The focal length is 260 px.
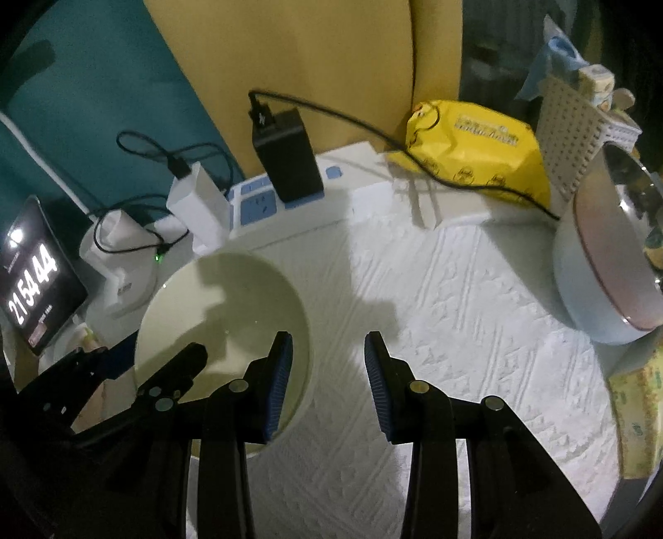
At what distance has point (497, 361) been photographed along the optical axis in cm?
13.7

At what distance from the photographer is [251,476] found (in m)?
0.133

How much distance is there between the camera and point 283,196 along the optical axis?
20.0 cm

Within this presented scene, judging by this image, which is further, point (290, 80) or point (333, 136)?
point (333, 136)

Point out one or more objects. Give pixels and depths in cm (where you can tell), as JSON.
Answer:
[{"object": "lidded pot", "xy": [601, 265]}, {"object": "perforated basket", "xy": [576, 137]}, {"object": "white patterned cloth", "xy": [456, 311], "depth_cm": 16.1}, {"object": "yellow packet", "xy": [477, 145], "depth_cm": 15.1}, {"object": "bowl", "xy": [216, 290], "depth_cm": 15.9}, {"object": "clock display", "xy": [33, 282]}]

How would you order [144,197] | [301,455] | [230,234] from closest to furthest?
1. [301,455]
2. [230,234]
3. [144,197]

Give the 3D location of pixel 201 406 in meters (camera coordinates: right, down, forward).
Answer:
(-0.042, 0.045, 0.069)

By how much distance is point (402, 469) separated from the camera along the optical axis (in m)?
0.120

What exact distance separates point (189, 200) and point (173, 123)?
0.371 ft

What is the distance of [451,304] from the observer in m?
0.165

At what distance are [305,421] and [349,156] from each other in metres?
0.223

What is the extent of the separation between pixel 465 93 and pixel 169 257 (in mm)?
448

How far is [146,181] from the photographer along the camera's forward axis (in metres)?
0.223

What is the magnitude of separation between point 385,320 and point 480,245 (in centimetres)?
9.9

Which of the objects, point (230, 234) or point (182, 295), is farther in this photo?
point (230, 234)

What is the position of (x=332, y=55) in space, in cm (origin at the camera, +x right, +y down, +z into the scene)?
(0.3, -16.1, 14.1)

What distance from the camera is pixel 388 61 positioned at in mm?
149

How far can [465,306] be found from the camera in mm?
161
